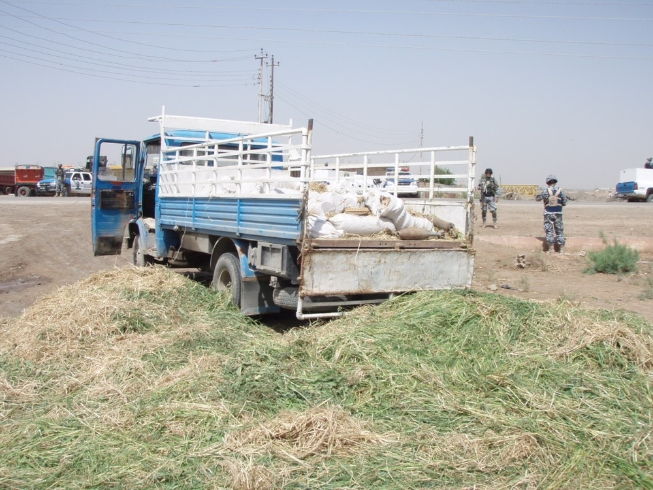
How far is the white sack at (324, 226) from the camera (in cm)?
609.0
